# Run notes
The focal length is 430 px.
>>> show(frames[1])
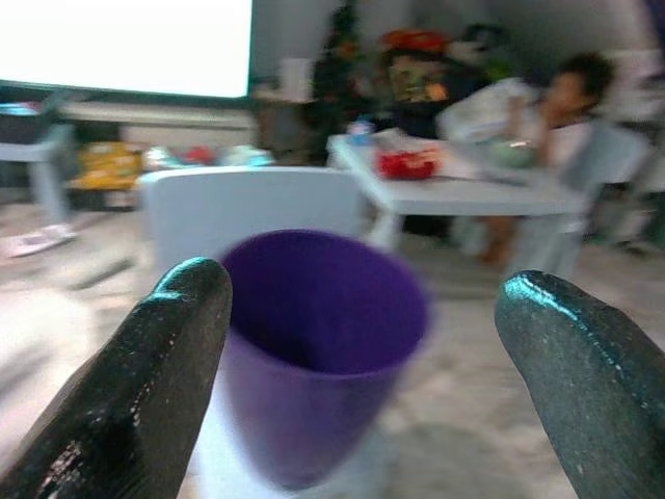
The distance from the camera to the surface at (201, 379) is 79 millimetres.
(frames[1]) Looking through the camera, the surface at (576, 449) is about 74 millimetres away.
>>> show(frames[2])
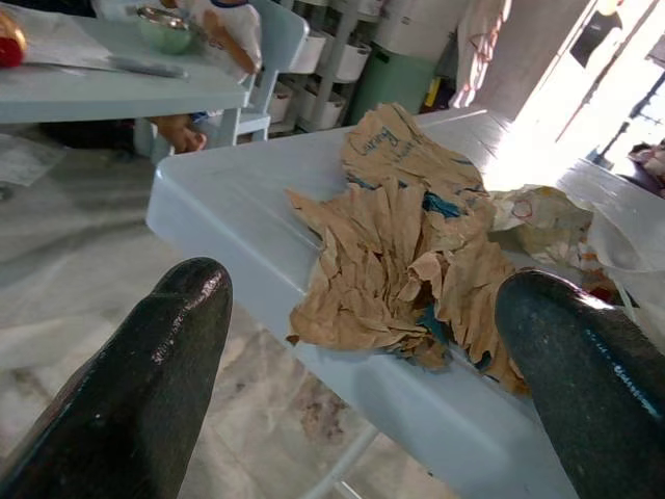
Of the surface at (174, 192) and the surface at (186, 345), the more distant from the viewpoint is the surface at (174, 192).
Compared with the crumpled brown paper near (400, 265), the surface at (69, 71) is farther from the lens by 676 millimetres.
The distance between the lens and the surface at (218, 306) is 94 millimetres.
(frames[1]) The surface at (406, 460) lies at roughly 931 millimetres from the camera.
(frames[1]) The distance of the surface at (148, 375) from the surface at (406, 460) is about 1001 millimetres.
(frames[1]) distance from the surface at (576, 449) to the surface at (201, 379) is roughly 69 millimetres
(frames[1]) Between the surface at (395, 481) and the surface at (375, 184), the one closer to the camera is the surface at (395, 481).
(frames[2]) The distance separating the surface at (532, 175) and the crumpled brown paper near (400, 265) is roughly 426 millimetres.
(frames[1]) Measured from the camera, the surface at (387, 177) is 1131 millimetres away.
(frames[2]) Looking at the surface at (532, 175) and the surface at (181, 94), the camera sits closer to the surface at (532, 175).
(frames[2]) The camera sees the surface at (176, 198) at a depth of 251 millimetres.
